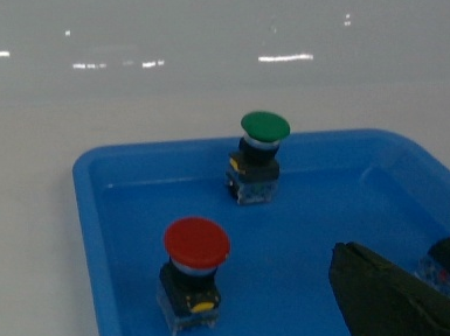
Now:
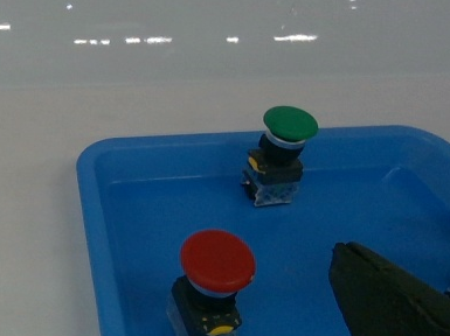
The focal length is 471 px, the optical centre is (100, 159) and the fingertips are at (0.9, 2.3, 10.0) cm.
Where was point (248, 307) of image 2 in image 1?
[231, 291]
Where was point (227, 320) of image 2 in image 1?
[208, 297]
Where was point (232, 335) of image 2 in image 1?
[214, 312]
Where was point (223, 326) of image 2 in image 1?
[205, 302]
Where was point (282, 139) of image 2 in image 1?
[258, 140]
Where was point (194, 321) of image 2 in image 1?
[179, 300]
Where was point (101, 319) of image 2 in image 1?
[95, 302]
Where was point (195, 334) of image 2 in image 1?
[180, 312]
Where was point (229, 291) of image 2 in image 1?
[207, 268]
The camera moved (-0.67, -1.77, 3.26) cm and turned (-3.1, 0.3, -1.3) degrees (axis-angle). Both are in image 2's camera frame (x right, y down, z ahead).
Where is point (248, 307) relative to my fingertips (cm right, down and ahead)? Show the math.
Match in image 1: (231, 291)
Lens distortion: small
With the camera's turn undone = (231, 291) rotated by (3.1, -0.3, 1.3) degrees = (224, 267)
Parallax in y = 267 - 307 = -40 px
Pixels from centre = 267 - 159 = 108 px
Depth = (focal length * move down - pixels from centre * move ahead) / parallax = (471 * (-1.77) - 108 * 3.26) / (-40) = (-833.67 - 352.08) / (-40) = -1185.75 / (-40) = 29.6 cm
Right of the camera = (x - centre x) * depth / focal length = (248 - 100) * 29.6 / 471 = 9.3 cm
Down from the camera = (y - centre y) * depth / focal length = (307 - 159) * 29.6 / 471 = 9.3 cm
Offset = (right, down, depth) - fingertips = (9.3, 9.3, 29.6) - (0.9, 2.3, 10.0) = (8.4, 7.0, 19.6) cm
Would the fingertips close on that exact spot? no
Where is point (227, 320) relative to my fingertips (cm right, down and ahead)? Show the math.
Match in image 1: (208, 297)
Lens distortion: small
With the camera's turn undone = (208, 297) rotated by (3.1, -0.3, 1.3) degrees = (201, 272)
Parallax in y = 272 - 320 = -48 px
Pixels from centre = 272 - 159 = 113 px
Depth = (focal length * move down - pixels from centre * move ahead) / parallax = (471 * (-1.77) - 113 * 3.26) / (-48) = (-833.67 - 368.38) / (-48) = -1202.05 / (-48) = 25.0 cm
Right of the camera = (x - centre x) * depth / focal length = (227 - 100) * 25.0 / 471 = 6.7 cm
Down from the camera = (y - centre y) * depth / focal length = (320 - 159) * 25.0 / 471 = 8.5 cm
Offset = (right, down, depth) - fingertips = (6.7, 8.5, 25.0) - (0.9, 2.3, 10.0) = (5.8, 6.2, 15.0) cm
Would the fingertips close on that exact spot? no
